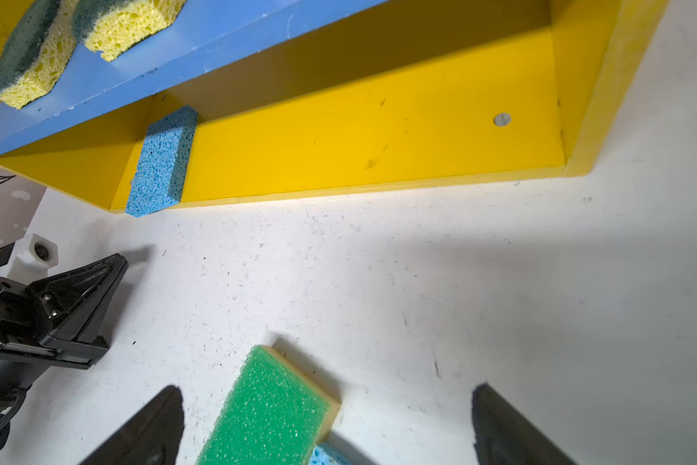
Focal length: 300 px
(1) Within the frame, could more equal-width items be lined up side by side to the left of the light blue foam sponge @ column 162, row 166 than to its right?
Solution: no
(2) Filling the blank in 'the light blue foam sponge @ column 162, row 166 is to the ___ of the bright green foam sponge @ column 279, row 412', which word makes it true, right or left?
Solution: left
